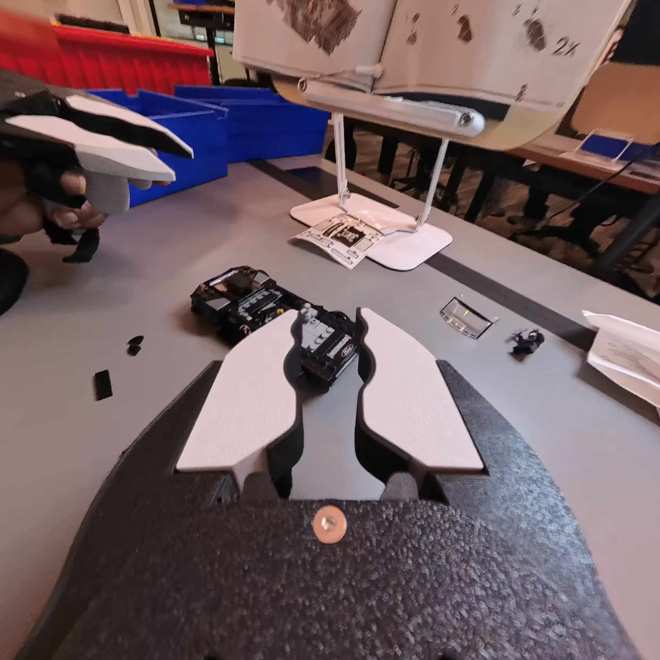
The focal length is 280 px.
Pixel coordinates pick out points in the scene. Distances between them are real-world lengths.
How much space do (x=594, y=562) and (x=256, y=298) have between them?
0.933 ft

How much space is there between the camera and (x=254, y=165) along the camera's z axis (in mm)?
595

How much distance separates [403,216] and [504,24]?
266mm

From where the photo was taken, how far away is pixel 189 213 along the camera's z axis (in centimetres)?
40.7

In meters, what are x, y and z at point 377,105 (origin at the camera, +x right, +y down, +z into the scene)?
(0.050, -0.236, 0.290)

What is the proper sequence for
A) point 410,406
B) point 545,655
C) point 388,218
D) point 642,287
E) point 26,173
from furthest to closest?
1. point 642,287
2. point 388,218
3. point 26,173
4. point 410,406
5. point 545,655

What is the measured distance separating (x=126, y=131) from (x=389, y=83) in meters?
0.25

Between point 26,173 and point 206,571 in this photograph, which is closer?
point 206,571

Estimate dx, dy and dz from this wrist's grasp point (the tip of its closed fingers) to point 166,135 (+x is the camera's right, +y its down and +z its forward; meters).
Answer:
(-0.131, -0.148, 0.078)

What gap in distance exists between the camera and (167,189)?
0.43 metres

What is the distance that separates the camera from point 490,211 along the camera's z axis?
2135 mm

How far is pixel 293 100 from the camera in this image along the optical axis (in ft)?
1.15

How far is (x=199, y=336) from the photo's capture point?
0.798 ft

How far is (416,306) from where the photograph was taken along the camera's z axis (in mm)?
307

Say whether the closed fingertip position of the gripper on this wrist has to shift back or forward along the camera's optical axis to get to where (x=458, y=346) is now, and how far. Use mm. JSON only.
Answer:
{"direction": "forward", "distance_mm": 126}

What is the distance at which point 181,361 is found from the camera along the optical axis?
0.22m

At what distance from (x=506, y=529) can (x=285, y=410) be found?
0.05m

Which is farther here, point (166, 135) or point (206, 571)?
point (166, 135)

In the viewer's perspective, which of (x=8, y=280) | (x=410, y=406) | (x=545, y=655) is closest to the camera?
(x=545, y=655)

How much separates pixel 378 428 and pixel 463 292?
1.031ft

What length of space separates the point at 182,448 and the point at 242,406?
0.056ft

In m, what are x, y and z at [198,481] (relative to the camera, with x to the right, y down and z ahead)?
(-0.028, 0.033, 0.060)

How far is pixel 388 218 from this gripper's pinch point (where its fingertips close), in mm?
366

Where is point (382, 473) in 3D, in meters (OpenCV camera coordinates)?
(0.014, 0.038, 0.072)

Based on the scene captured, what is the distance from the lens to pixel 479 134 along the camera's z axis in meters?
0.28

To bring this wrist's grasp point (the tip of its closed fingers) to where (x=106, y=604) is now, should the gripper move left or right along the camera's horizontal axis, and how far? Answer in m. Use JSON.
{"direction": "left", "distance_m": 0.033}
